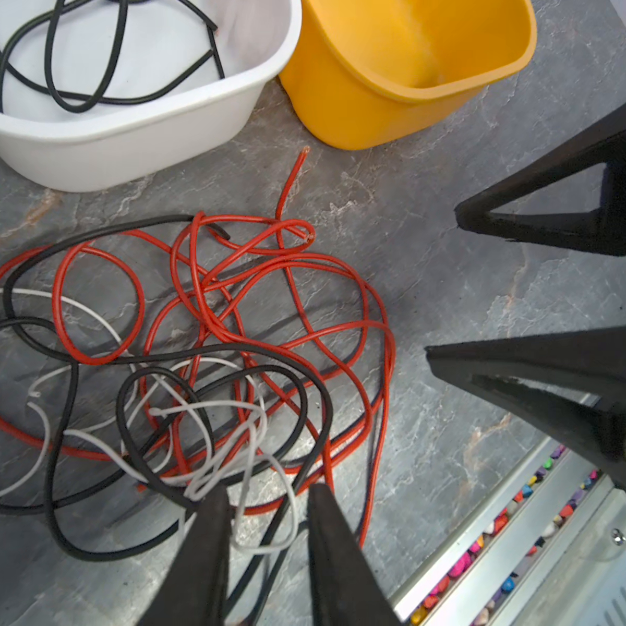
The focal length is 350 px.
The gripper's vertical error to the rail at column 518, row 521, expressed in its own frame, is 0.13 m down.
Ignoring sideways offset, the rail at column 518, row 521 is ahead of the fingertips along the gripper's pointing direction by 0.08 m.
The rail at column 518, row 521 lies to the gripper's right.
